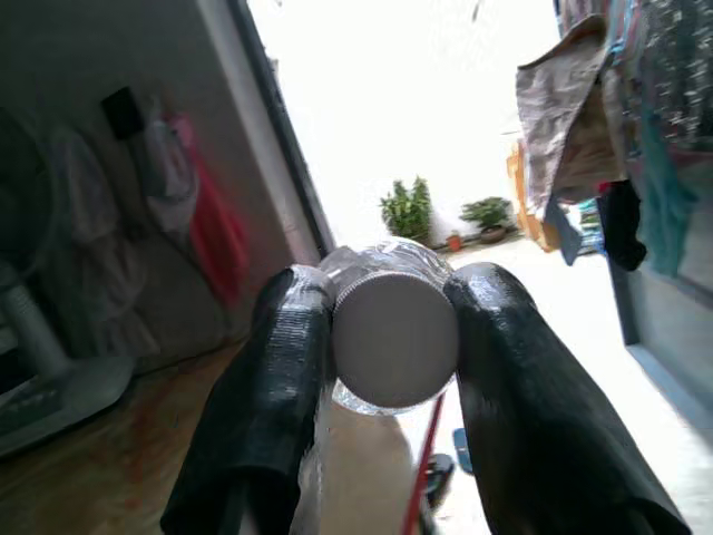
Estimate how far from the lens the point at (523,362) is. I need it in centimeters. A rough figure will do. 7 centimeters from the camera.
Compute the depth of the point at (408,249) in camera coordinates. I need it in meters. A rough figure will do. Approximately 0.13 meters.
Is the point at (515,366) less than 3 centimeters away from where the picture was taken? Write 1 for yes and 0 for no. 0
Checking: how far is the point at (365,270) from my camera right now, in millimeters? Looks like 116 millimeters.
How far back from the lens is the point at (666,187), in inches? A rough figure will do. Its depth is about 34 inches.
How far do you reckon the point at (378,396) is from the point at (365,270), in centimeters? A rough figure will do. That's roughly 3 centimeters.
